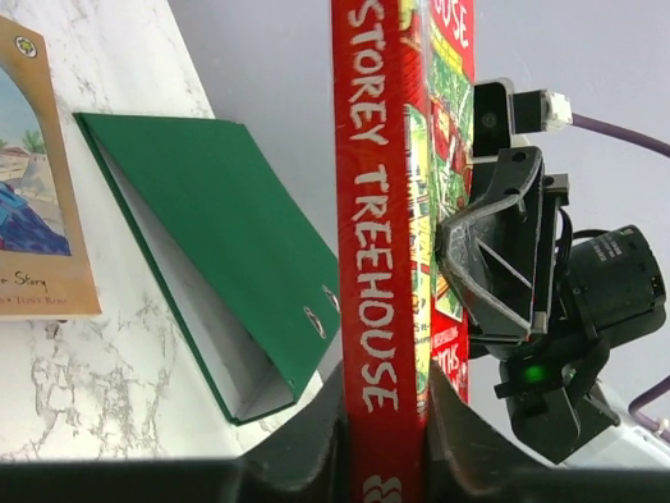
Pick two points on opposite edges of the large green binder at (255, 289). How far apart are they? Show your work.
True span ≈ 29.9 cm
Opposite edges: (170, 118), (304, 387)
Apparent span = sqrt((304 - 170)^2 + (387 - 118)^2) = 301 px
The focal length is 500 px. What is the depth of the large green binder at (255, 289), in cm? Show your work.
Depth = focal length * true span / apparent span = 500 * 29.9 / 301 = 49.7 cm
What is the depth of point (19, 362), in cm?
27.9
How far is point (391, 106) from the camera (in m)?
0.094
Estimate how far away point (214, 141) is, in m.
0.558
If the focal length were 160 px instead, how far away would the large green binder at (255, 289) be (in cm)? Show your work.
Depth = focal length * true span / apparent span = 160 * 29.9 / 301 = 15.9 cm
